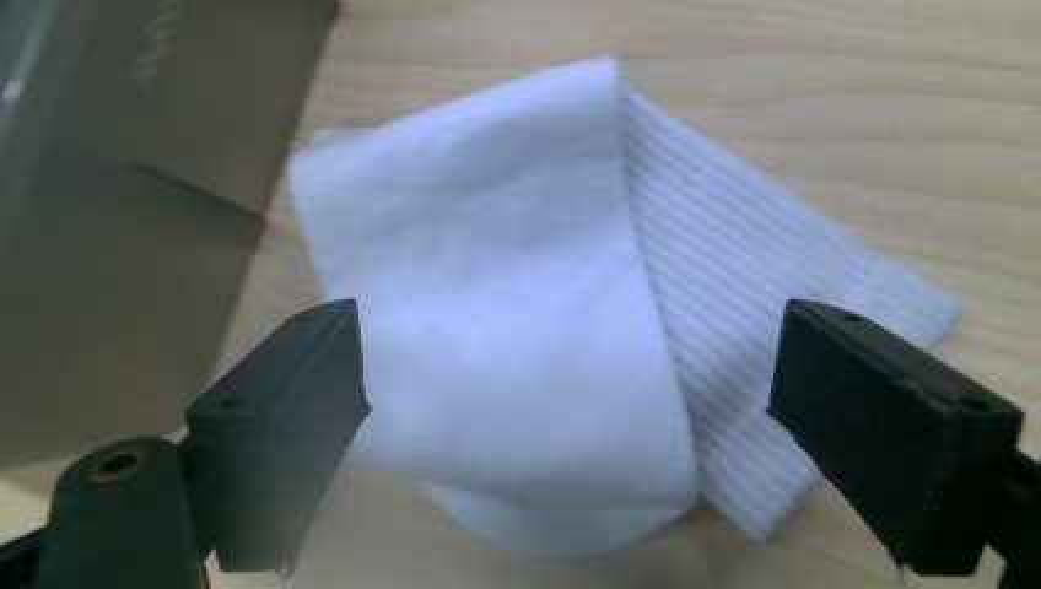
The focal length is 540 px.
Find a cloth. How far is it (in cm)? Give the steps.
Pixel: (573, 258)
Edges: (314, 141), (806, 486)
Apparent size = sqrt((806 - 314)^2 + (486 - 141)^2) = 601 px
Actual size ≈ 14.4 cm
Depth = focal length * actual size / apparent size = 540 * 14.4 / 601 = 12.9 cm
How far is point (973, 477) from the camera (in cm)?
6.1
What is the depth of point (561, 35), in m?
0.154
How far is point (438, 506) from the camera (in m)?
0.139
